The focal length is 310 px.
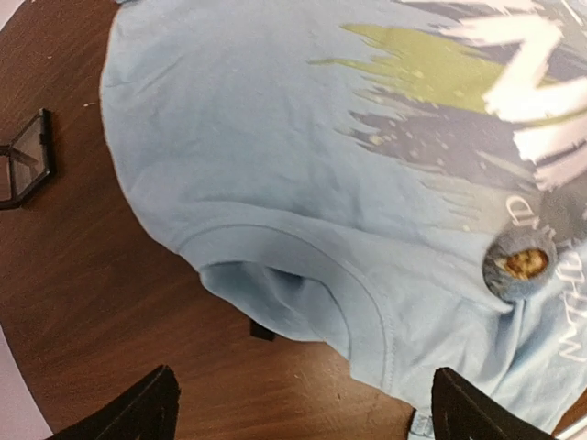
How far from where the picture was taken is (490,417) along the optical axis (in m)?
0.058

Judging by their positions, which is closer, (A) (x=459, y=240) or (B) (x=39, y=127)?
(A) (x=459, y=240)

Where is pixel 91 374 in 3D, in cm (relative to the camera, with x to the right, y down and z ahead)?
(-19.1, 13.2, 21.5)

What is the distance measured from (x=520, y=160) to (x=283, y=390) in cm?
20.7

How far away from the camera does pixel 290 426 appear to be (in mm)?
185

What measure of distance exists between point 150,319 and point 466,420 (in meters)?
0.203

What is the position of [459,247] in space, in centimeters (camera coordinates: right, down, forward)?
(8.9, 1.0, 15.8)

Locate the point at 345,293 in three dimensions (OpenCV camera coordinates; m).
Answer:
(0.022, 0.032, 0.150)

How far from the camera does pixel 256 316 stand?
168 millimetres

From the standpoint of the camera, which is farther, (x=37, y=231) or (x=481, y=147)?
(x=37, y=231)

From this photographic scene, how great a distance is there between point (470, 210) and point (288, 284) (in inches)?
4.31

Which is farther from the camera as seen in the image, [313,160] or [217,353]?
[217,353]

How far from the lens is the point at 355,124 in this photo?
0.527 feet

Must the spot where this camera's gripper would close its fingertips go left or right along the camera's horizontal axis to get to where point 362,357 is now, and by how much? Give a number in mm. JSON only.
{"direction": "right", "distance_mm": 32}

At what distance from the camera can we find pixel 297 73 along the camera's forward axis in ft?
0.537

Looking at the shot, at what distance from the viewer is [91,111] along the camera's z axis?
20.2 centimetres

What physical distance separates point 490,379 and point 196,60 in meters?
0.264

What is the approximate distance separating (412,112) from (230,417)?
0.769 ft

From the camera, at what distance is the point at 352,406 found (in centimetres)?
17.7

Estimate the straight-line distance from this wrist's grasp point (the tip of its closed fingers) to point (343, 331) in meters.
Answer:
0.065

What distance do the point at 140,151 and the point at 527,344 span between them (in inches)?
10.44

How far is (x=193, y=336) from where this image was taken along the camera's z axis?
0.632 feet

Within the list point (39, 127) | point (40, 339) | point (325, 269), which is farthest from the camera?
point (40, 339)

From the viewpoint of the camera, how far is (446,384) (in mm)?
82

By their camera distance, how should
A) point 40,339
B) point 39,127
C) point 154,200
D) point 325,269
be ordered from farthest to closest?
point 40,339 → point 39,127 → point 154,200 → point 325,269

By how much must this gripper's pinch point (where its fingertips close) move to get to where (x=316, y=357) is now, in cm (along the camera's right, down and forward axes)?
(0.9, 2.6, 8.6)

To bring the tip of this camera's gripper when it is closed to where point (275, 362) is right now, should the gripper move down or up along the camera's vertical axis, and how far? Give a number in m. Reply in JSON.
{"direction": "down", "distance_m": 0.032}
